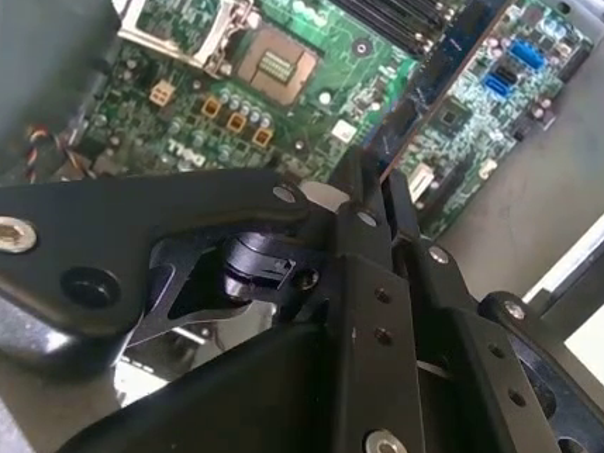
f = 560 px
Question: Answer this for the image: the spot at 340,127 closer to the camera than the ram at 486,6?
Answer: No

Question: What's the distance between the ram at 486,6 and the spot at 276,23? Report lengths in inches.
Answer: 8.5 in

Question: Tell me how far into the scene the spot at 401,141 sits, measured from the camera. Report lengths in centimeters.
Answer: 14.6 cm

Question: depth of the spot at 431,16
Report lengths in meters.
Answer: 0.314 m

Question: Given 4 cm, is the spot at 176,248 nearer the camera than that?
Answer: No

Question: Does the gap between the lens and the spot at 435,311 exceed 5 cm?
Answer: Yes

